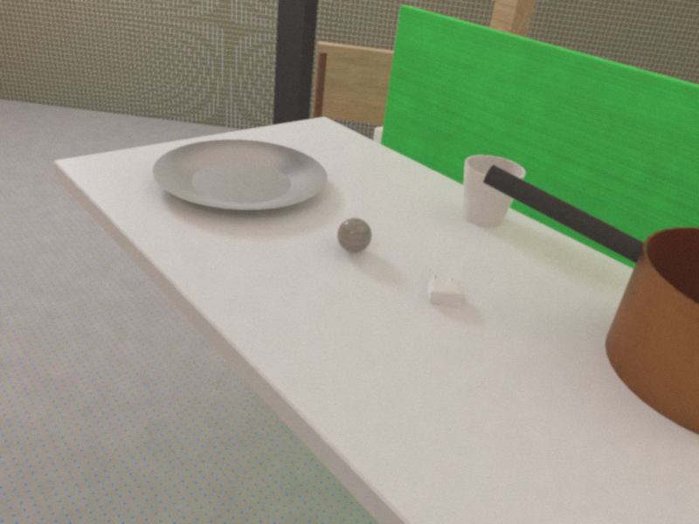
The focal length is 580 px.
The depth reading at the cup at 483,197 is 78.5 cm.
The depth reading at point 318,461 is 154.1 cm.
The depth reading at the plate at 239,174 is 86.3 cm.
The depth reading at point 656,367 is 52.3 cm.
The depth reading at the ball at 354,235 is 68.7 cm.
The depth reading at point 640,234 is 92.3 cm.
